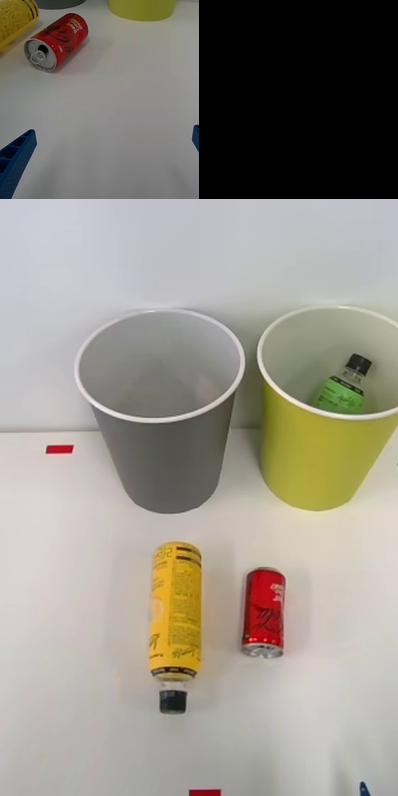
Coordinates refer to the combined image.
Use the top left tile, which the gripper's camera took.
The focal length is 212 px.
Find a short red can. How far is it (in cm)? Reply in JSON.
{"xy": [58, 40], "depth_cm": 29.3}
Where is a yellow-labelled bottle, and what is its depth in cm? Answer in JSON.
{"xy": [6, 24], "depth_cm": 32.6}
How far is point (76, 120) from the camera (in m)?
0.240
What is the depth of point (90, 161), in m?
0.202
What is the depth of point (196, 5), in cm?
56.3
